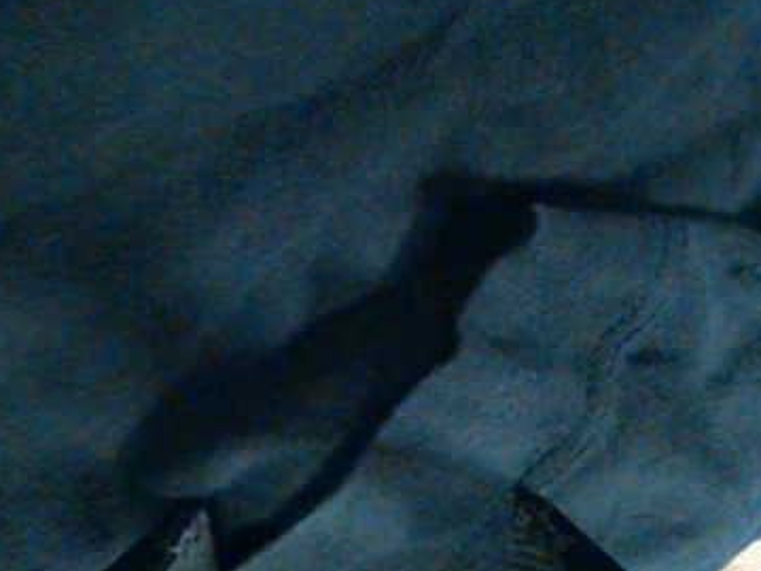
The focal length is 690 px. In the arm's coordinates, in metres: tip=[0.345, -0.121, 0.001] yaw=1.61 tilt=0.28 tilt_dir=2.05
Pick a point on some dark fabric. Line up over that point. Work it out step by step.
Dark fabric: at (77, 128)
Spot straight below the gripper: (352, 509)
Gap right in the picture: about -0.031 m
Gap up in the picture: about 0.054 m
Picture right, in the arm's axes = (cos(yaw), sin(yaw)) = (cos(1.61), sin(1.61)) = (-0.039, 0.999)
Picture up, in the arm's axes = (-sin(yaw), cos(yaw)) = (-0.999, -0.039)
Move = gap right * picture right + gap up * picture up = -0.031 * (-0.039, 0.999) + 0.054 * (-0.999, -0.039) = (-0.053, -0.033) m
Goal = tip + move = (0.345, -0.121) + (-0.053, -0.033) = (0.292, -0.154) m
Distance to move = sqrt((-0.053)^2 + (-0.033)^2) = 0.062 m
Lined up already (within 0.02 m)? 0.062 >= 0.02, so no
